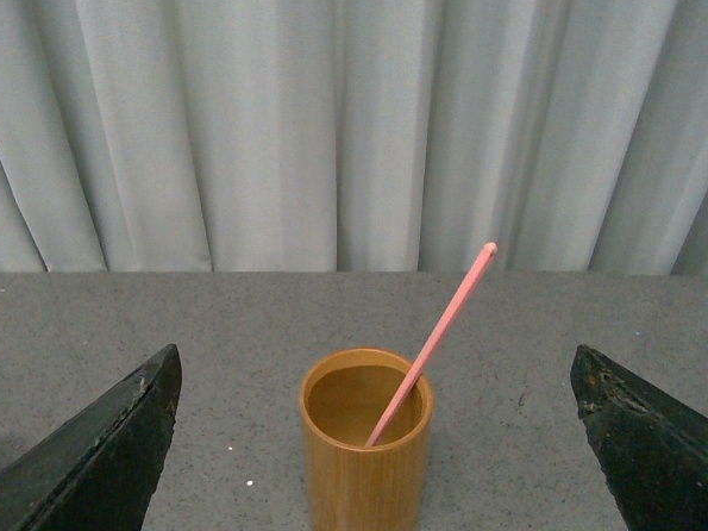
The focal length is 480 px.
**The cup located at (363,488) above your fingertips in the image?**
no

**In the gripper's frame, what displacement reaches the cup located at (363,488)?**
1.3 centimetres right, 19.0 centimetres down, 9.4 centimetres forward

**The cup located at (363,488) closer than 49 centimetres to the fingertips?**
yes

